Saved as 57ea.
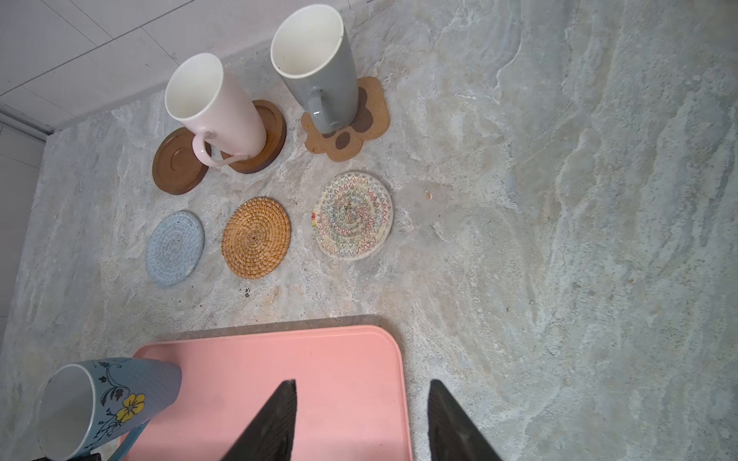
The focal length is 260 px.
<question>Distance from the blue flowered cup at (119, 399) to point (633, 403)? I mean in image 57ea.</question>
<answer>Around 0.484 m, point to point.</answer>
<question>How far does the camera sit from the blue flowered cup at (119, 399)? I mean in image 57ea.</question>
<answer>It's roughly 0.266 m from the lens.</answer>
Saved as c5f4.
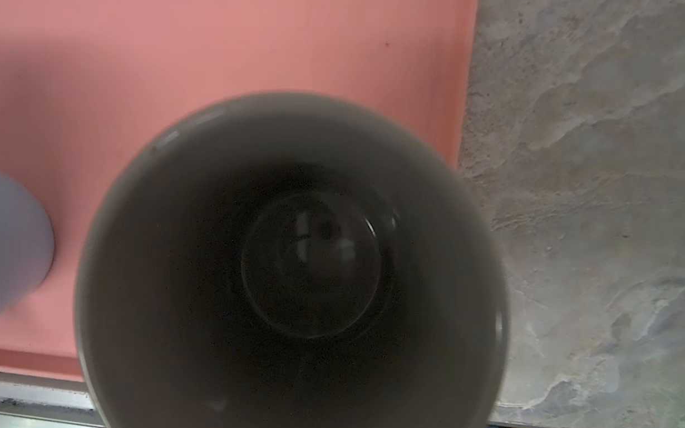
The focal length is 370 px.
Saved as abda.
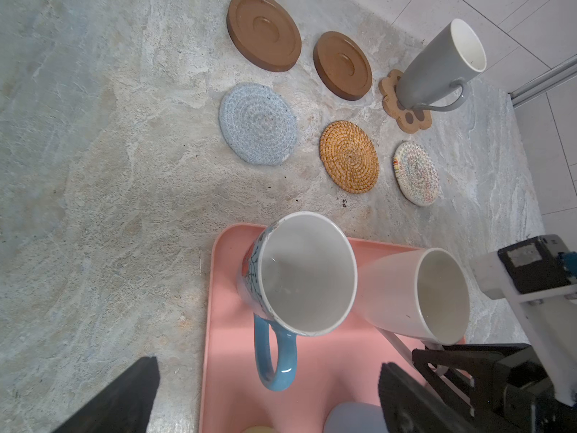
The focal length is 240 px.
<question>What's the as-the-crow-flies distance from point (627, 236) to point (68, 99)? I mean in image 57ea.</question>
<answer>Around 0.947 m.</answer>
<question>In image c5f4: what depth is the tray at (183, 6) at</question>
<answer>That's 0.179 m.</answer>
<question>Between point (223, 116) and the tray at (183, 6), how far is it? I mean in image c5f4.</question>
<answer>Best guess: 0.147 m.</answer>
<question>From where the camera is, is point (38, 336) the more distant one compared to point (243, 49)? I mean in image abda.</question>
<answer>no</answer>
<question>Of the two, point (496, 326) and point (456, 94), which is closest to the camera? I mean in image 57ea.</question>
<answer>It's point (496, 326).</answer>
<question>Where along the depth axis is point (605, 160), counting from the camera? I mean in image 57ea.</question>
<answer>I'd say 0.265 m.</answer>
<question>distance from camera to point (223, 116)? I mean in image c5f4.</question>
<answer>The depth is 0.063 m.</answer>
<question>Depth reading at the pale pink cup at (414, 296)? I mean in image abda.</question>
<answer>The depth is 0.215 m.</answer>
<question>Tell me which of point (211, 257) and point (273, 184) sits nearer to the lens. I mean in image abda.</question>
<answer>Point (211, 257) is closer to the camera.</answer>
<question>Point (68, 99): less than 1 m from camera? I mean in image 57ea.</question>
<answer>yes</answer>
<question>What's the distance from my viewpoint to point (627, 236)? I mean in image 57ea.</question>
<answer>Its depth is about 0.247 m.</answer>
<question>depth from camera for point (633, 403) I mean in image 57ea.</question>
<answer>It's about 0.222 m away.</answer>
